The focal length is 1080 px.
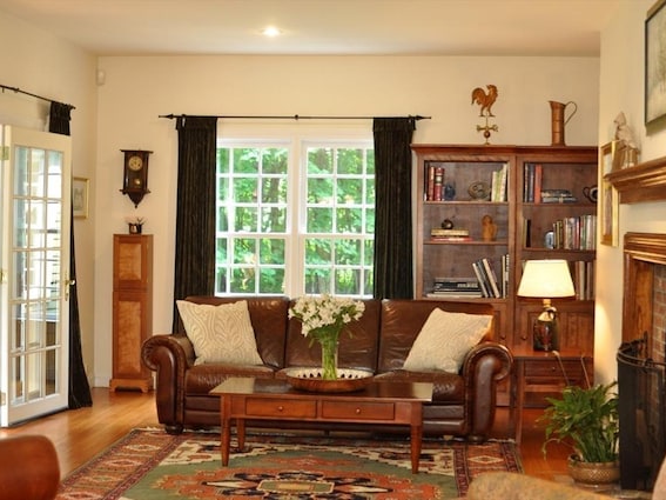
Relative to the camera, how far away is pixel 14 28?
754 cm

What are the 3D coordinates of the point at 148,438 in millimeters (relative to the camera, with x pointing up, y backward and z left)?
(-1206, -6962, 1184)

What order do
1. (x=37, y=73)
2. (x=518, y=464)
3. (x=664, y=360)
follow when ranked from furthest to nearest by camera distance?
(x=37, y=73) > (x=518, y=464) > (x=664, y=360)

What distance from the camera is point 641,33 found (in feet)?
19.7

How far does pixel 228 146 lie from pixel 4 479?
6454mm

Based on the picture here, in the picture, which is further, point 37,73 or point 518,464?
point 37,73

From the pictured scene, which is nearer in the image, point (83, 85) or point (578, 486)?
point (578, 486)

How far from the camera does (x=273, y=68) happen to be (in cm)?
903

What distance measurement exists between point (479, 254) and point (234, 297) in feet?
7.13

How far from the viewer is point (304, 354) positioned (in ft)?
24.8

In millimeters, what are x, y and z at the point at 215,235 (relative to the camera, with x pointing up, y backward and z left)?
(118, -9051, 980)

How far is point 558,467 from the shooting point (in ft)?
20.8

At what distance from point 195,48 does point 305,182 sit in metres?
1.43

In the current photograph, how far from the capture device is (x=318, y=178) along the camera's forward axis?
9141mm

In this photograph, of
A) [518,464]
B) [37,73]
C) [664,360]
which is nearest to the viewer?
[664,360]

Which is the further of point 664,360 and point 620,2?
point 620,2

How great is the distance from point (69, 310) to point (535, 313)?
3638 mm

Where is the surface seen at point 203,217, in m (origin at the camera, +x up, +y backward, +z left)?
(0.27, -9.01, 1.07)

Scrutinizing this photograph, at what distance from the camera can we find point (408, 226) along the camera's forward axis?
8834 mm

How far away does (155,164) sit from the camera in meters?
9.18

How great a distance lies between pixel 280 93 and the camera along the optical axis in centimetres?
903

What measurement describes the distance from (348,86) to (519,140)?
58.2 inches

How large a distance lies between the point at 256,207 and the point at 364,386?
3284mm
